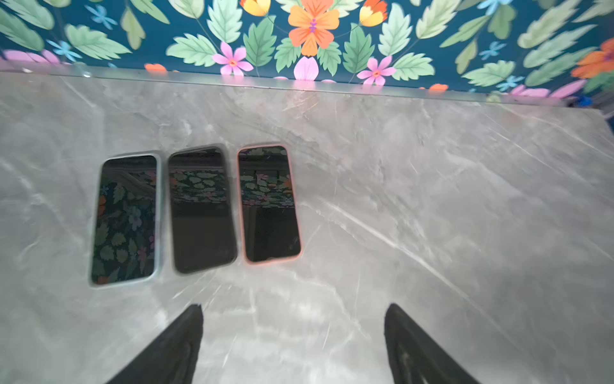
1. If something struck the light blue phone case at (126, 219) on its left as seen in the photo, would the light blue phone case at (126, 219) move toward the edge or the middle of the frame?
the middle
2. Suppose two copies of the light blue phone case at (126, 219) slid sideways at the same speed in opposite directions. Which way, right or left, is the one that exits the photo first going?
left
